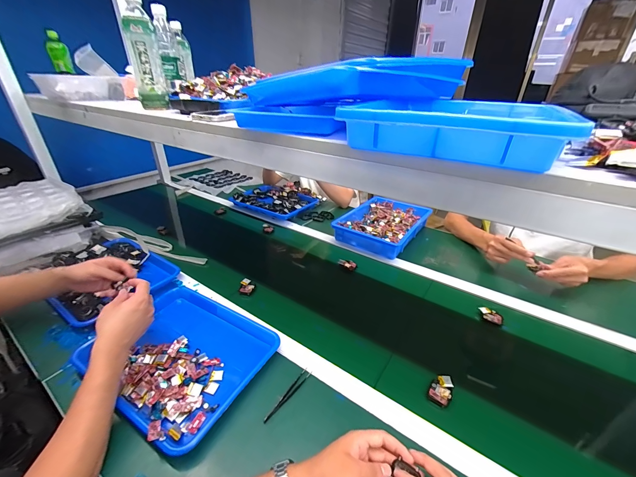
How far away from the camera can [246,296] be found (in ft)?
2.33

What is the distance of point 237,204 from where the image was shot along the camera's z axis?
1143 millimetres

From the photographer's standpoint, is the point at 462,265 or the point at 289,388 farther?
the point at 462,265

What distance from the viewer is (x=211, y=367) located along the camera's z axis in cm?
52.5

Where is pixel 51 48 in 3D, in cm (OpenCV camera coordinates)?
(-91.9, -65.4, 96.2)

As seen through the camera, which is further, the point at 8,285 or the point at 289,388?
the point at 8,285

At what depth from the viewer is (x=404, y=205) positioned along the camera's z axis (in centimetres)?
112.1

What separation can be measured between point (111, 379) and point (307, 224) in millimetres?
739

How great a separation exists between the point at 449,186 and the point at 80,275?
2.308 feet

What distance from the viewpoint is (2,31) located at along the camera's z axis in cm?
90.1

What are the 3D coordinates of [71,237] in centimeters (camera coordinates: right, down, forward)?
(-72.0, -0.4, 81.4)

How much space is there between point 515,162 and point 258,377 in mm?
504

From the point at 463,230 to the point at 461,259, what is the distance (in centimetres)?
12.6

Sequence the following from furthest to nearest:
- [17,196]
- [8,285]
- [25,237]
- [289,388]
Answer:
1. [17,196]
2. [25,237]
3. [8,285]
4. [289,388]

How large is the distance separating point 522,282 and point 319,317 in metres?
0.66

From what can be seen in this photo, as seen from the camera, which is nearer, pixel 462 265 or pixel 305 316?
pixel 305 316

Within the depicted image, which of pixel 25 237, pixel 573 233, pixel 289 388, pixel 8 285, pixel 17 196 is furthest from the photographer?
pixel 17 196

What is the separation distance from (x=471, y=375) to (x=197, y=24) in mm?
2001

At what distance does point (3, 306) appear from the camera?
1.925ft

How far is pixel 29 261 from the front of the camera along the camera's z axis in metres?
0.75

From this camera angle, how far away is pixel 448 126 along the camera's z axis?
261 mm

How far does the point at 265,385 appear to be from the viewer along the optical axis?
496mm

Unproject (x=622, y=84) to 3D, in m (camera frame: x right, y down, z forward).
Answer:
(0.659, -0.335, 0.605)
